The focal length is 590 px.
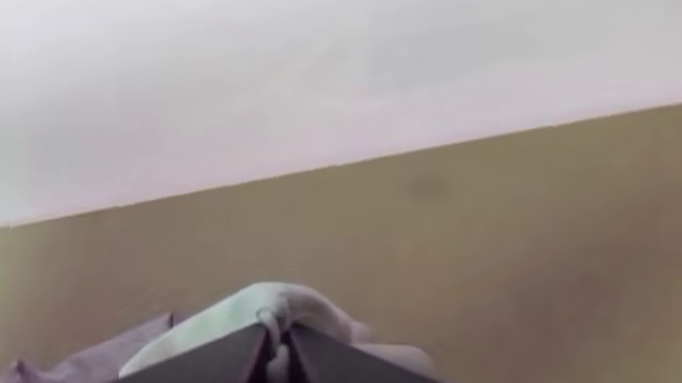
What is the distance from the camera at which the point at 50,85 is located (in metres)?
0.445

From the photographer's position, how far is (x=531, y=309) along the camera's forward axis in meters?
0.344

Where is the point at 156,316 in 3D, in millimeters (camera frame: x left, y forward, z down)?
(138, 419, 95)

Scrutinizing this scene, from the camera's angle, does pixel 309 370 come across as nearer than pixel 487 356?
Yes

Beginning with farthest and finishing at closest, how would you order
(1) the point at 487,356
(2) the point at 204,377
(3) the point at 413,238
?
(3) the point at 413,238 > (1) the point at 487,356 > (2) the point at 204,377

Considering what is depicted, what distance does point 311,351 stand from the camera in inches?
3.31

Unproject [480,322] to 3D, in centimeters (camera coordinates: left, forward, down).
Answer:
(-8.8, 34.8, 8.1)

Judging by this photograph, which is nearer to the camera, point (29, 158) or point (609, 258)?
point (609, 258)

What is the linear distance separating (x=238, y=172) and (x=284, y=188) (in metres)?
0.068

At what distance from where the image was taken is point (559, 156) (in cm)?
41.4

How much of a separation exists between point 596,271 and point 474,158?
0.437 ft

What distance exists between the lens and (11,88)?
1.457 feet

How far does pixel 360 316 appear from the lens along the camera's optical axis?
0.375m

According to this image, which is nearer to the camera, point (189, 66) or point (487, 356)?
point (487, 356)

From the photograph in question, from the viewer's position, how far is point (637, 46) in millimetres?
421

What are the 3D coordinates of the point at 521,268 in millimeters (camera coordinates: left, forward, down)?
(-118, 365, 50)

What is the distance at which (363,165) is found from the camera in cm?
46.2

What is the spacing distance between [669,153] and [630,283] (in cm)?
11.8

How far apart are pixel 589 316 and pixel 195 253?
0.966 feet

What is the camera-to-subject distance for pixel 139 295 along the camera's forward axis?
17.18 inches

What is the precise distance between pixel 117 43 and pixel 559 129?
0.349 metres

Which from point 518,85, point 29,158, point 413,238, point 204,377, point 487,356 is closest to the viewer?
point 204,377

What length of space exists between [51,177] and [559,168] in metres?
0.457
